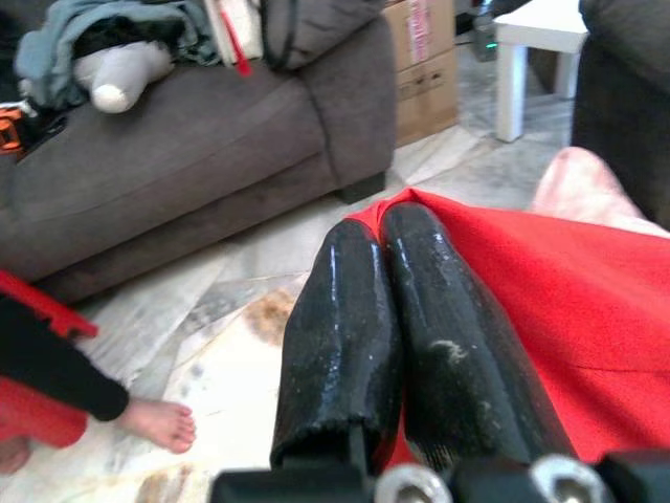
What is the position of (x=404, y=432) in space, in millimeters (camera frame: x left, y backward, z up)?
(-11, -64, -28)

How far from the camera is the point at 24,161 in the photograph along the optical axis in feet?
3.039

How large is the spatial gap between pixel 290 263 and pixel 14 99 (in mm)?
802

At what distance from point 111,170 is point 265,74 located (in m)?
0.382

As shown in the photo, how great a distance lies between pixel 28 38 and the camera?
0.927 m

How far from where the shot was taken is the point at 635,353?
0.280 feet

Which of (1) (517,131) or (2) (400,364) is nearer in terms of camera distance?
(2) (400,364)

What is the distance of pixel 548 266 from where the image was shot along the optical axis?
0.092m

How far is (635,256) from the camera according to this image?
104 millimetres

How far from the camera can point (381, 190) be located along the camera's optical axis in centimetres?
118.1

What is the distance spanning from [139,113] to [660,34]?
2.948 feet

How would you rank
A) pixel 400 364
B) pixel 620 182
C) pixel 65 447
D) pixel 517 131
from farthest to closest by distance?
pixel 517 131 → pixel 65 447 → pixel 620 182 → pixel 400 364

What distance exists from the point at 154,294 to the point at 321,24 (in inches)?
30.81

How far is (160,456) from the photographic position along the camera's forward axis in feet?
2.686

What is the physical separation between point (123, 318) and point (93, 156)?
428 mm

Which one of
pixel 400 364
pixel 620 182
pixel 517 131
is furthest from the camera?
pixel 517 131

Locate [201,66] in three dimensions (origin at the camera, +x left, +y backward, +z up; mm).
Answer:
(312, -986, 427)

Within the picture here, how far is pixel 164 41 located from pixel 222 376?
2.551 feet

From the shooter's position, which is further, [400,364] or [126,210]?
[126,210]

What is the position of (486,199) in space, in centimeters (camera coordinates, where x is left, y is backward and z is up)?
(-38.2, -106.0, 12.3)

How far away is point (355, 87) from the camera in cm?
94.1

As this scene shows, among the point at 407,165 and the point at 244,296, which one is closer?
the point at 244,296

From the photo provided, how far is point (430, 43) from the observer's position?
1.141m
